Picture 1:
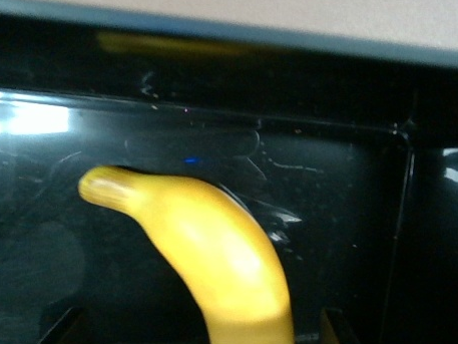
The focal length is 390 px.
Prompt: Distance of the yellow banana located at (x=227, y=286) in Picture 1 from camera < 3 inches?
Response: No

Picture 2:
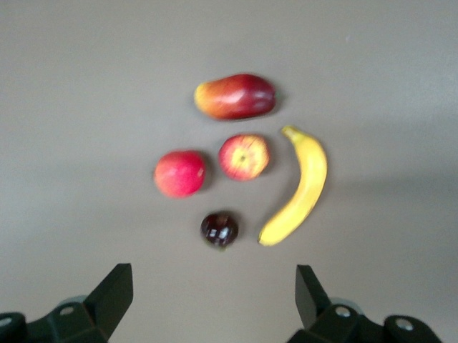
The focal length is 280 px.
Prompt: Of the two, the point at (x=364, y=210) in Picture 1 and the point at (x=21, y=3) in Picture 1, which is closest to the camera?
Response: The point at (x=21, y=3) in Picture 1

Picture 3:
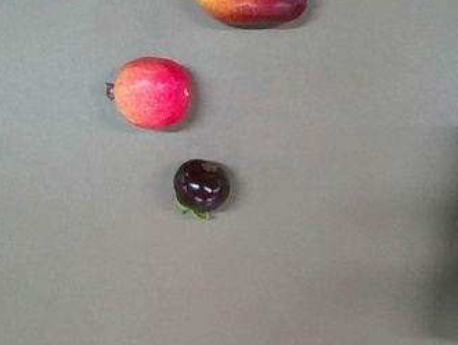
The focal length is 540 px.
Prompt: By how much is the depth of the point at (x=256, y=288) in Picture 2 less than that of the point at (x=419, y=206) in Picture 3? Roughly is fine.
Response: 4 inches

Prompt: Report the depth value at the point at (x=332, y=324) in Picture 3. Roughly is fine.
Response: 25 inches

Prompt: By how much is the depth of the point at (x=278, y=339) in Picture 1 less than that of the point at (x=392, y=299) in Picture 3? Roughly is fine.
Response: 19 inches

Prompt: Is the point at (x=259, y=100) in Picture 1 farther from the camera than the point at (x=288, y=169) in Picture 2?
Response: No

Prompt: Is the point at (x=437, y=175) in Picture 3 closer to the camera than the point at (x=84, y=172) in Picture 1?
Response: No

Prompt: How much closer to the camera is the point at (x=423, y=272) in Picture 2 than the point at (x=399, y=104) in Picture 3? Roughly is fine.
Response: 7 inches

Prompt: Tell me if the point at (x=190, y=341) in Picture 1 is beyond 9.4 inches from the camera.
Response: No

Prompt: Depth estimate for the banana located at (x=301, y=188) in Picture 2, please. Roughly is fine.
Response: 16 inches

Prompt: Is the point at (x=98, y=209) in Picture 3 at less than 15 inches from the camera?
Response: No

